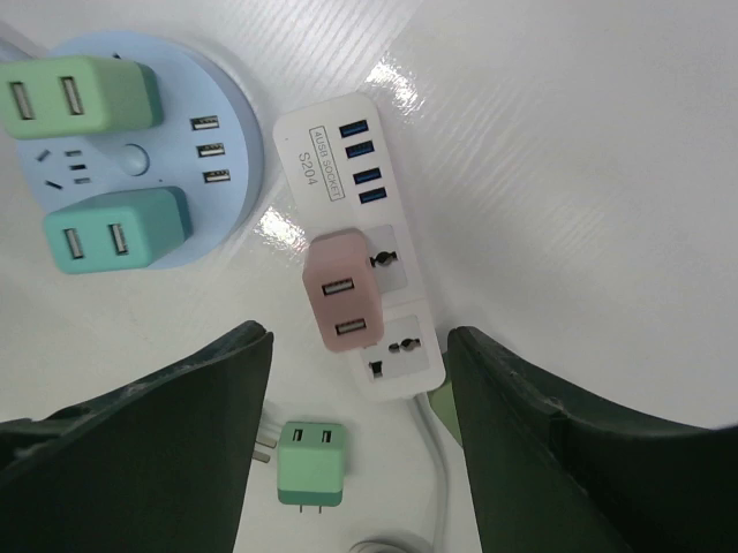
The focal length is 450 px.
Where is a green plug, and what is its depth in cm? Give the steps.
Pixel: (67, 95)
Edges: (75, 55), (83, 134)
Size in pixels = sqrt((83 - 75)^2 + (134 - 55)^2) = 79 px
True size ≈ 2.5 cm
Depth = focal length * true size / size in pixels = 450 * 2.5 / 79 = 14.2 cm
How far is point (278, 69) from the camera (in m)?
0.216
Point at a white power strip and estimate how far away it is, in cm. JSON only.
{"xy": [331, 146], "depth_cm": 20.0}
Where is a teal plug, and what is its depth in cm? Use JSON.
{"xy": [113, 230], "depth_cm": 17.1}
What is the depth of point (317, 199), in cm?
20.8
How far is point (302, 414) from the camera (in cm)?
28.9
